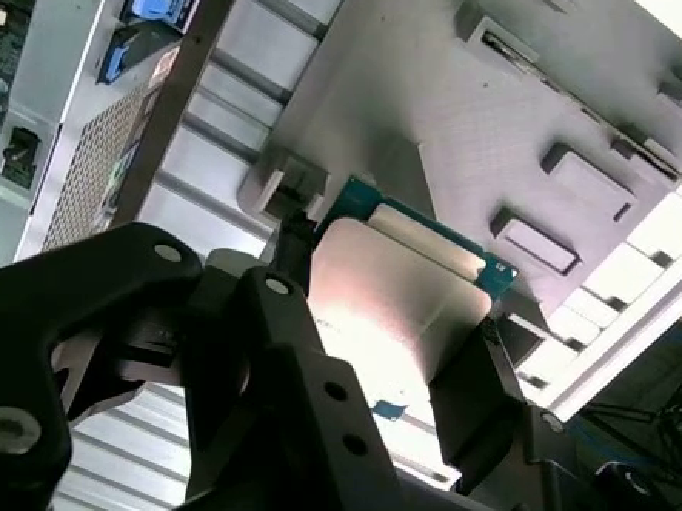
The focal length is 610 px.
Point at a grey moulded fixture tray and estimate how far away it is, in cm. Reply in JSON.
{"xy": [531, 100], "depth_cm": 33.2}
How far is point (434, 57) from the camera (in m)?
0.320
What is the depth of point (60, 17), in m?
0.170
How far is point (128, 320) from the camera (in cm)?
10.6
